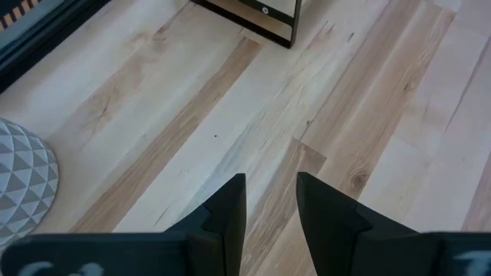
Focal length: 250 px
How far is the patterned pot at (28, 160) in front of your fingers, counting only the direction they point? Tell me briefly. The patterned pot: 10.2 cm.
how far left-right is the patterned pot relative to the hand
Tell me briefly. Looks like 20.6 cm to the left.
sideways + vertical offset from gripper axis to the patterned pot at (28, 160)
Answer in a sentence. Shift 20.6 cm to the left and 3.6 cm down.
